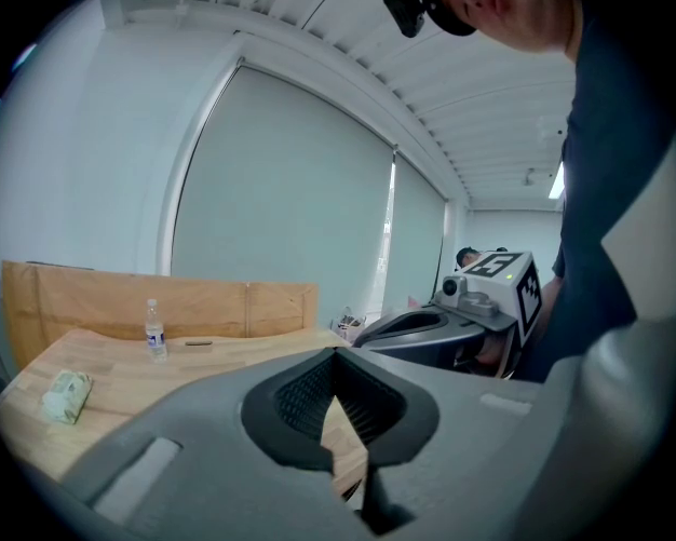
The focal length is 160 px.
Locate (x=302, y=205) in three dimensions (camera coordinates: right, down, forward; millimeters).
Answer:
(-263, -486, 1157)

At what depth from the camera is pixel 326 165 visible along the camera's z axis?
1.218 metres

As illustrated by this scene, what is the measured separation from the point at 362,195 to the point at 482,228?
3688 mm

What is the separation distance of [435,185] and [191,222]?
3317 mm

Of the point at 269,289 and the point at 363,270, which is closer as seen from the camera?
the point at 269,289

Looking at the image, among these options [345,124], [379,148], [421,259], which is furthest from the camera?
[421,259]

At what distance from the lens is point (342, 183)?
134.2 cm

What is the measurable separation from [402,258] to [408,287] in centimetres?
49.2

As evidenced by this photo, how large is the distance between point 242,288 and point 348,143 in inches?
60.18

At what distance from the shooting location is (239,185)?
864mm

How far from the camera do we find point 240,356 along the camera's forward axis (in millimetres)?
571

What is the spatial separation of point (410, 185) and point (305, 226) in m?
1.723

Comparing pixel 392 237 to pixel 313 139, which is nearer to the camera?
pixel 313 139

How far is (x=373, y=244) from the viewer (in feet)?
5.527

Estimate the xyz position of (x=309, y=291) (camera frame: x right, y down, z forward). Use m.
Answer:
(-0.179, 0.129, 1.005)

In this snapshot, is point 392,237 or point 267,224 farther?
point 392,237

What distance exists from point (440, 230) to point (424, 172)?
1194mm

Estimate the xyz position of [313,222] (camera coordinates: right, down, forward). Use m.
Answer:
(-0.190, -0.372, 1.234)

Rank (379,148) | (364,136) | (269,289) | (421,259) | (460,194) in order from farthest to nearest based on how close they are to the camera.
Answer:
(460,194) > (421,259) > (379,148) > (364,136) > (269,289)

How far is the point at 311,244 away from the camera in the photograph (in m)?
1.255

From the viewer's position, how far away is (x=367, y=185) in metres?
1.527

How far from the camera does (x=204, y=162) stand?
2.309ft

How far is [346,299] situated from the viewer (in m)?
1.565
